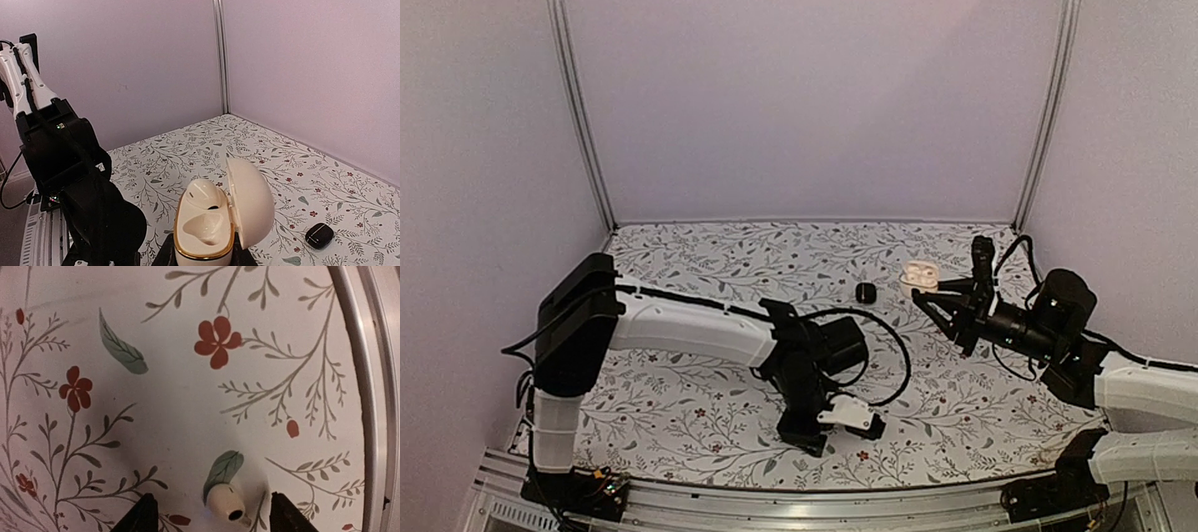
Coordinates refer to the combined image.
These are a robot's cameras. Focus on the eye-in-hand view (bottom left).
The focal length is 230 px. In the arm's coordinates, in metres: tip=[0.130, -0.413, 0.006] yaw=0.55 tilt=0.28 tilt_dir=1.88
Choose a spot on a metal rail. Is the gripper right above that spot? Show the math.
Metal rail: pixel (377, 398)
Spot straight below the gripper: (213, 502)
Error right in the picture ~ 0.082 m
Error up in the picture ~ 0.046 m
Picture right, in the arm's axes = (cos(yaw), sin(yaw)) = (cos(0.55), sin(0.55)) = (0.853, 0.523)
Picture up, in the arm's axes = (-sin(yaw), cos(yaw)) = (-0.523, 0.853)
Move = error right * picture right + error up * picture up = 0.082 * (0.853, 0.523) + 0.046 * (-0.523, 0.853) = (0.046, 0.082) m
Goal = tip + move = (0.130, -0.413) + (0.046, 0.082) = (0.176, -0.331) m
Length of the move = sqrt(0.046**2 + 0.082**2) = 0.094 m
Lined up (within 0.02 m)? 0.094 >= 0.02, so no
